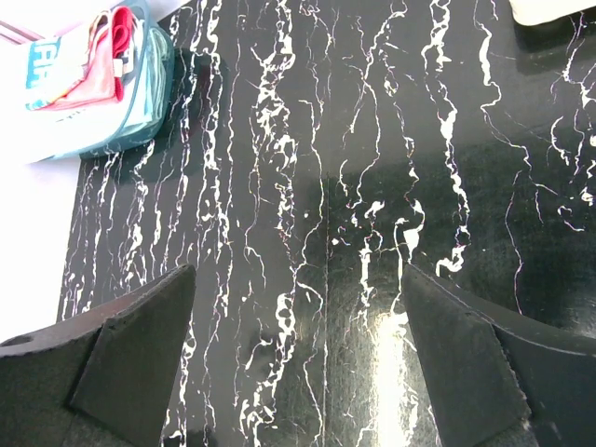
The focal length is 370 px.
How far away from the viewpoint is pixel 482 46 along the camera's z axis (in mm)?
330

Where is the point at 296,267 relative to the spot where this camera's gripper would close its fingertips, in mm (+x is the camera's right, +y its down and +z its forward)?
(-4, 25, 251)

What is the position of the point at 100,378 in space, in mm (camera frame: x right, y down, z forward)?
(-45, 33, 80)

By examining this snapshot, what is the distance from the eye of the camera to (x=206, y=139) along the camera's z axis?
529mm

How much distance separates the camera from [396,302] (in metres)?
0.333

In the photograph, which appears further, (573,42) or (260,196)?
(260,196)

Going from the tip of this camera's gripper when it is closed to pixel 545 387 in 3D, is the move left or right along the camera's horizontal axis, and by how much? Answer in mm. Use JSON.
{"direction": "right", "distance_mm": 45}

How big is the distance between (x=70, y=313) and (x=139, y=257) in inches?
8.71

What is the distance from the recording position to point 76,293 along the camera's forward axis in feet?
2.157

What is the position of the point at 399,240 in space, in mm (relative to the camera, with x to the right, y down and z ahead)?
(92, 12, 341)

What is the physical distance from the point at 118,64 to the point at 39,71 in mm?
192

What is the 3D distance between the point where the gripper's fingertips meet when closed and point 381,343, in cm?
21.7

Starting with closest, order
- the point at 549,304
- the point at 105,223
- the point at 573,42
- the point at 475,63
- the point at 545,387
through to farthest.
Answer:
1. the point at 545,387
2. the point at 549,304
3. the point at 573,42
4. the point at 475,63
5. the point at 105,223

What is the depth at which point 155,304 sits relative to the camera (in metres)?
0.109

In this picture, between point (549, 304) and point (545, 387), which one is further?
point (549, 304)

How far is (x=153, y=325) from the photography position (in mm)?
108

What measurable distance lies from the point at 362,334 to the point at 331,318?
3.6cm

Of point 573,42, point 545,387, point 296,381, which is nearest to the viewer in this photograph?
point 545,387

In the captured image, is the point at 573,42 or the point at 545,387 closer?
the point at 545,387

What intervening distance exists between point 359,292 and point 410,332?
0.059 meters

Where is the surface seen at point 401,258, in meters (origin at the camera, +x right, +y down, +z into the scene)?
(0.093, 0.029, 0.337)

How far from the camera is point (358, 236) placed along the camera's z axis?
0.365 m

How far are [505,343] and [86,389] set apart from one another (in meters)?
0.088

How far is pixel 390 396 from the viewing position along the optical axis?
320 millimetres

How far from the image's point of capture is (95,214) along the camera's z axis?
2.199 feet

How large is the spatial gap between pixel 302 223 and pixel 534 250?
0.221 meters

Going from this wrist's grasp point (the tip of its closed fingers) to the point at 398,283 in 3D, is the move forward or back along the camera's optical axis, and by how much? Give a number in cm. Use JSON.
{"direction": "forward", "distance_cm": 18.5}
